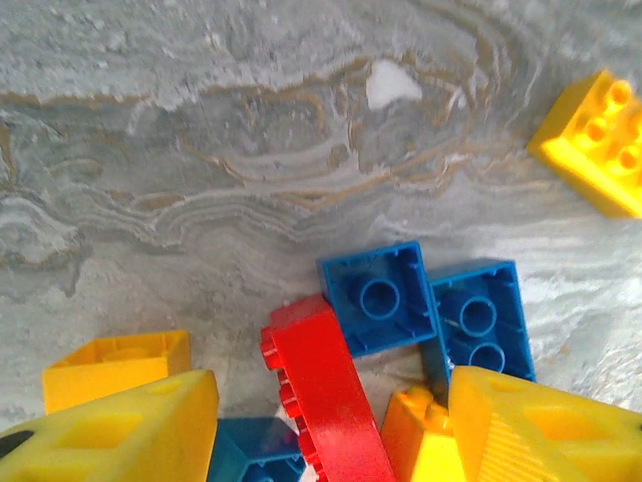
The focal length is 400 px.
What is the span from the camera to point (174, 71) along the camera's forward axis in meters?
0.136

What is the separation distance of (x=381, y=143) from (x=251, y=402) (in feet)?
0.349

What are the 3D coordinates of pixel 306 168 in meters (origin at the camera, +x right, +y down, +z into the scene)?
(-0.007, -0.027, 0.143)

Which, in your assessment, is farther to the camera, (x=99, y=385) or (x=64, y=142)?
(x=64, y=142)

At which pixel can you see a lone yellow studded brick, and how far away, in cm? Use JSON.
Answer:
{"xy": [596, 140], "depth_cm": 13.7}

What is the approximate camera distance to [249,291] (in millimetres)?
141

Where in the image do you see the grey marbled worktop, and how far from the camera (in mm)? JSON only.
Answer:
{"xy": [200, 151], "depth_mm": 137}

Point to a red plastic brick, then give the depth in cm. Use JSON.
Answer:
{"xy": [325, 392], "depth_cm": 11.2}

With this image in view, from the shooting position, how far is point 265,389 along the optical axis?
5.60 inches

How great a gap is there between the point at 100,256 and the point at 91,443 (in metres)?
0.079

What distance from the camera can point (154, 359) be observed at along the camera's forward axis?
108 mm

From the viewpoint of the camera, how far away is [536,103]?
0.157m

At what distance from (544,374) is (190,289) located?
0.143 meters

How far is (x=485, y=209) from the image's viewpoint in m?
0.154

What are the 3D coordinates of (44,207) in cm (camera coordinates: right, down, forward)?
(-9.4, -1.1, 13.0)

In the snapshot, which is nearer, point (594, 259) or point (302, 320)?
point (302, 320)

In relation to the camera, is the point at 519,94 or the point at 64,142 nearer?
the point at 64,142

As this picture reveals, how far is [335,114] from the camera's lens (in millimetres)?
145

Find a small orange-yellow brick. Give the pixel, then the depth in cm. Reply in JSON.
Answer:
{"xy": [414, 432], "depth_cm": 12.7}

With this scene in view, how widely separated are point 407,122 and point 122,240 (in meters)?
0.111

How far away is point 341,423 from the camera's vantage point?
11.4cm
